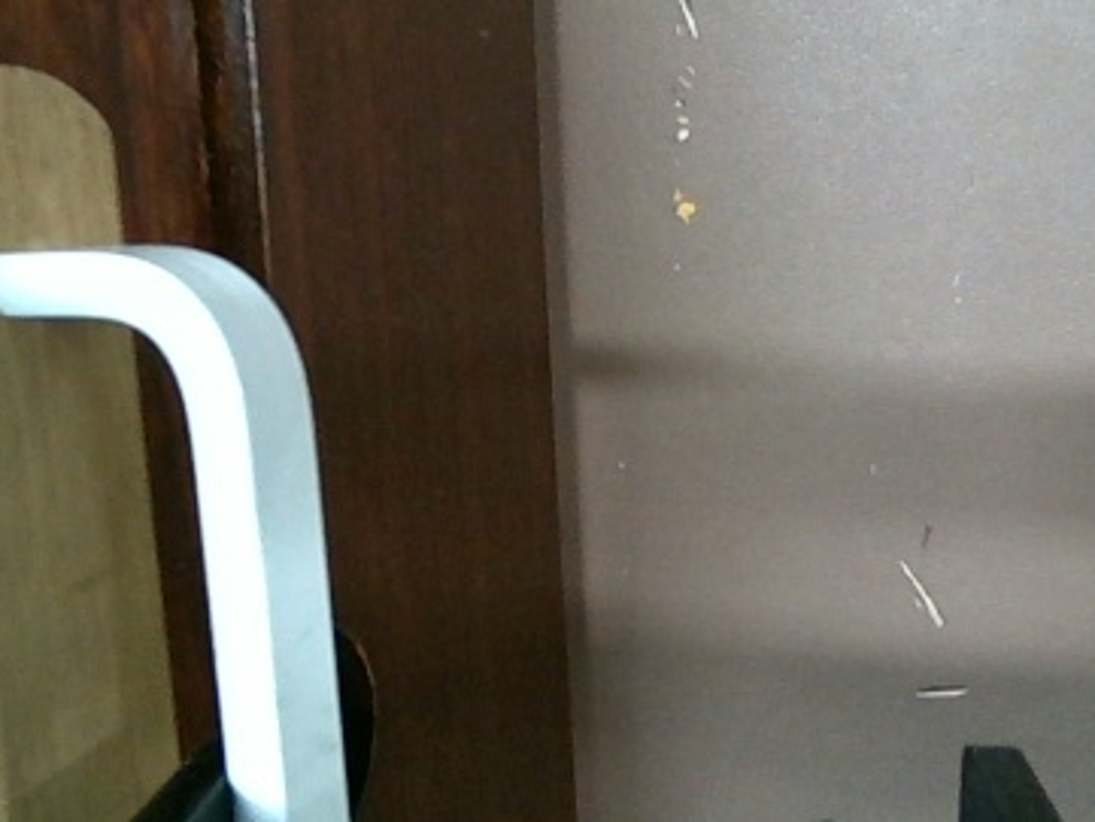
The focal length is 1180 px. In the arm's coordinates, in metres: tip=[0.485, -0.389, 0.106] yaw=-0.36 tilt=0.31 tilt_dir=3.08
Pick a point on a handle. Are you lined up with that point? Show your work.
Handle: at (274, 589)
Going straight down, the gripper lands at: (791, 512)
Error right in the image: about -0.026 m
Error up in the image: about 0.040 m (measured parallel to the ground, though from here the point appears below the landing spot)
Image right, in the arm's axes = (cos(yaw), sin(yaw)) = (cos(-0.36), sin(-0.36)) = (0.936, -0.352)
Image up, in the arm's axes = (-sin(yaw), cos(yaw)) = (0.352, 0.936)
Move = error right * image right + error up * image up = -0.026 * (0.936, -0.352) + 0.040 * (0.352, 0.936) = (-0.010, 0.047) m
New position = tip + move = (0.485, -0.389) + (-0.010, 0.047) = (0.475, -0.342) m
Length of the move = sqrt((-0.010)^2 + 0.047^2) = 0.048 m
Lined up (within 0.02 m)? 0.048 >= 0.02, so no
